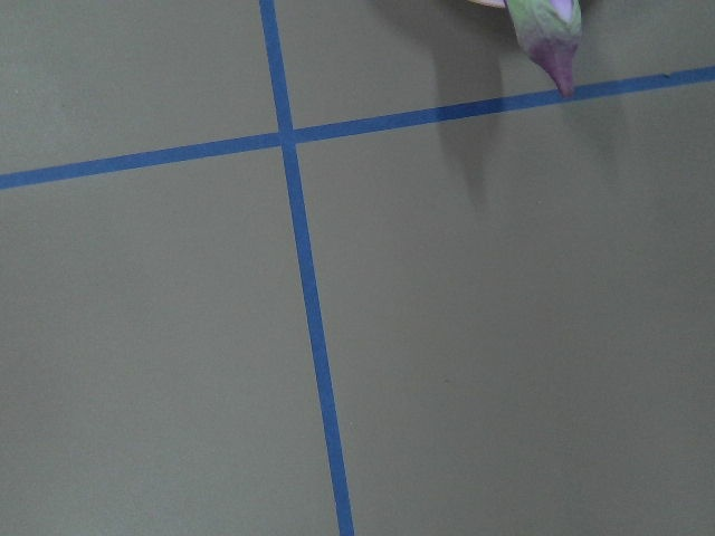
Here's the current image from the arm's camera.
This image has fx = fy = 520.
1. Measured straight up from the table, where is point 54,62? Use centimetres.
0.0
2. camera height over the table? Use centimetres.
35.6
